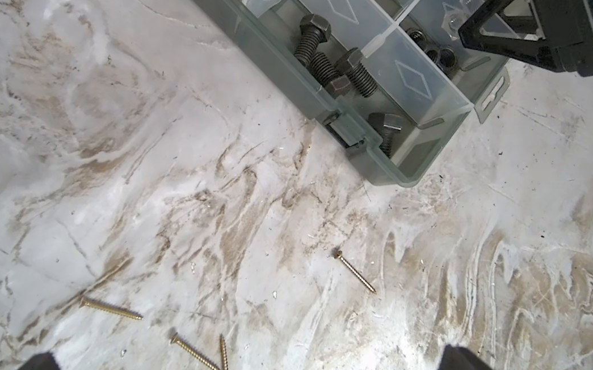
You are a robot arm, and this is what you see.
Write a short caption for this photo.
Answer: Organiser box and loose screws on marbled surface
camera to the smoky-grey organiser box located at (281, 83) distance pls
Roughly is fine.
Answer: 27 centimeters.
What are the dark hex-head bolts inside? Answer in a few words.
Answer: A grey plastic organiser box
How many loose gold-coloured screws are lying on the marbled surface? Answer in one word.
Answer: Four
